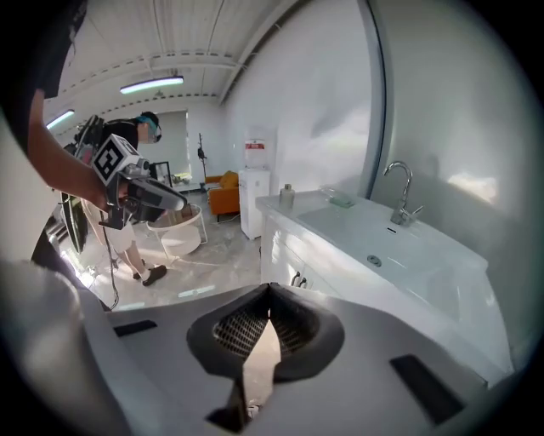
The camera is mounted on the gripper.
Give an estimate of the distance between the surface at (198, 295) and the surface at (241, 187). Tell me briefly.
It's about 4.0 feet.
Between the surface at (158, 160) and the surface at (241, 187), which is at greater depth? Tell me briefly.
The surface at (158, 160), it's more distant.
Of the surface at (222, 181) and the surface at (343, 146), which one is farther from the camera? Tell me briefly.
The surface at (222, 181), by depth.
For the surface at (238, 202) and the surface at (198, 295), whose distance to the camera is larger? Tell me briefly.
The surface at (238, 202), by depth.
